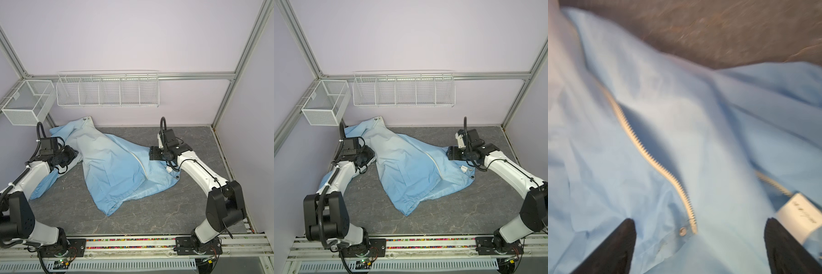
Can you tell how far point x=647, y=122 is from the camera, in inches? Digits only.
8.7
What depth would a depth sensor at the camera report for the white label at pixel x=801, y=219, in inches? Digits only.
7.3
Kindly provide the distance between the cream zipper at pixel x=648, y=155 and the white label at pixel x=801, y=219. Measure in inches. Digits only.
7.4
What's the depth to the cream zipper at pixel x=648, y=155, in inches? Digits only.
8.3
What's the distance from my viewpoint to point x=707, y=39, in inches? Digits only.
10.9
